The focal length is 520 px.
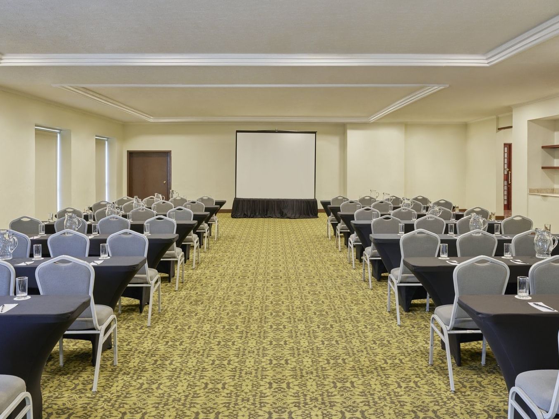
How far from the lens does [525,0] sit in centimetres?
562

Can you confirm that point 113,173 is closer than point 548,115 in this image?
No

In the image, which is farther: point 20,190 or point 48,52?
point 20,190

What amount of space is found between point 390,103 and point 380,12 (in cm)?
771

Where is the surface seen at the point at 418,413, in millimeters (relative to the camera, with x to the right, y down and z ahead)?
(913, 1336, 3424)

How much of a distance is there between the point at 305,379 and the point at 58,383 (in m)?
1.85

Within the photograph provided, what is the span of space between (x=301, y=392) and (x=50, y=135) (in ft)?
40.5

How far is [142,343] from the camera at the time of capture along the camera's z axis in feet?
15.7

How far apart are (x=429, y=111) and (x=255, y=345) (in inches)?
466

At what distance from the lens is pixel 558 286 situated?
12.9 feet

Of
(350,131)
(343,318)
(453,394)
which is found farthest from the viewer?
(350,131)

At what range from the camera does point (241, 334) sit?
5.08 m

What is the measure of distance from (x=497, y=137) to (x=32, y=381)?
15830mm

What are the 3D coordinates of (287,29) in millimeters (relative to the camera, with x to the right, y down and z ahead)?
(99, -2285, 6631)

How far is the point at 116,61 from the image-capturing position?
319 inches

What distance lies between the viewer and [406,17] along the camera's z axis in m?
6.16

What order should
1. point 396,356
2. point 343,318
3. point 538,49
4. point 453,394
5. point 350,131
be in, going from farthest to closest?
point 350,131
point 538,49
point 343,318
point 396,356
point 453,394

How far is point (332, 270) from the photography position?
829 cm

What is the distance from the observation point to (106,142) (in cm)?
1828

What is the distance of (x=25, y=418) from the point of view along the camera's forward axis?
3.15 metres

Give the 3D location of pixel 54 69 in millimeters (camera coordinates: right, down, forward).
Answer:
(-3705, -2312, 8538)

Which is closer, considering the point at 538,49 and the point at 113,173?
the point at 538,49

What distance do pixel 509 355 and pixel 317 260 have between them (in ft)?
20.2
